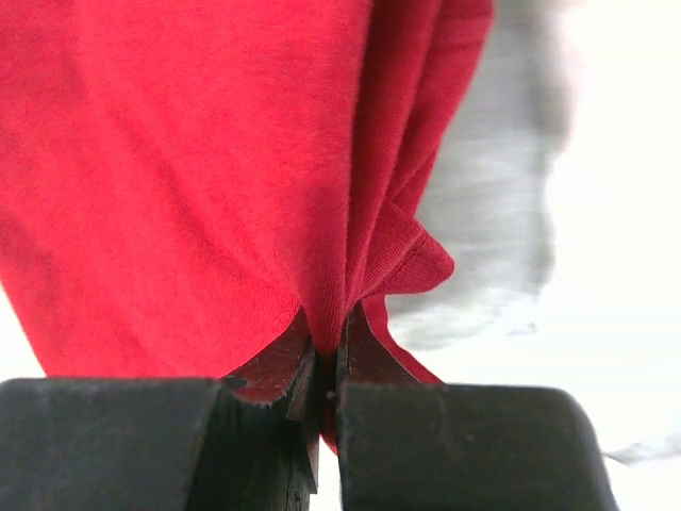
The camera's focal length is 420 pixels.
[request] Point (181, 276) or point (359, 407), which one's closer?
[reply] point (359, 407)
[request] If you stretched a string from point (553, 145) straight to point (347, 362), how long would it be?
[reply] 18.2 cm
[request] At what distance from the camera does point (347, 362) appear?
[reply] 8.7 cm
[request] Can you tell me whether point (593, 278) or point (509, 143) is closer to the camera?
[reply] point (509, 143)
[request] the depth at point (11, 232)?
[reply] 22.6 cm
